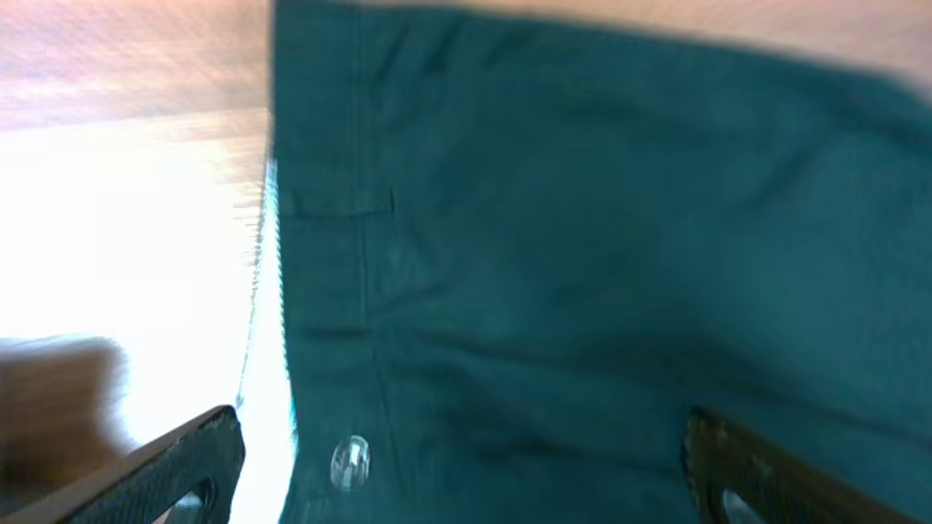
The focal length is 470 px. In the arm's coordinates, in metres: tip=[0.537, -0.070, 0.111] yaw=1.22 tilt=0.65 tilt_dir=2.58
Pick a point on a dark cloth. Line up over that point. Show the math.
Dark cloth: at (606, 216)
Spot straight below the gripper: (420, 386)
Error right in the image ≈ 0.092 m
Error up in the image ≈ 0.085 m
Image right, in the arm's axes = (cos(yaw), sin(yaw)) = (cos(1.22), sin(1.22)) = (0.344, 0.939)
Image up, in the arm's axes = (-sin(yaw), cos(yaw)) = (-0.939, 0.344)
Move = error right × image right + error up × image up = 0.092 × (0.344, 0.939) + 0.085 × (-0.939, 0.344) = (-0.048, 0.116) m
Goal = tip + move = (0.537, -0.070) + (-0.048, 0.116) = (0.489, 0.046) m
Distance to move = √((-0.048)² + 0.116²) = 0.126 m
Already lined up (within 0.02 m)? 0.126 ≥ 0.02, so no
